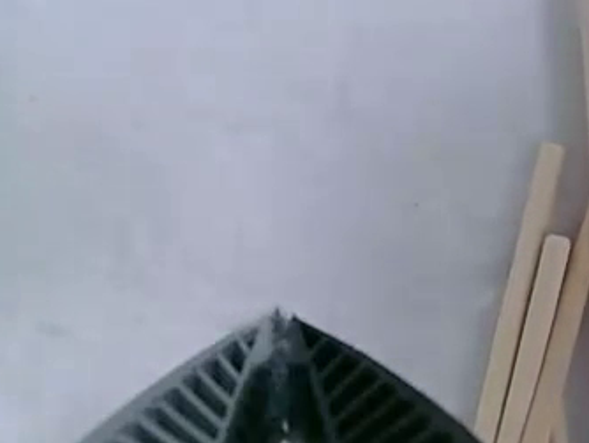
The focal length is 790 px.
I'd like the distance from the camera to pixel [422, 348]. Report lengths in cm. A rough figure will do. I'd say 18 cm.
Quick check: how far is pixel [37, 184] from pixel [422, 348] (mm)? Estimated: 97 mm.
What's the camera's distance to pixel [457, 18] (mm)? About 178 mm from the camera.
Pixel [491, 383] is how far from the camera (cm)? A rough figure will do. It's about 18 cm away.
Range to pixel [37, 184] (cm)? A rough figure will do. Approximately 19 cm.
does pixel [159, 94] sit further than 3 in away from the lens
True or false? True.
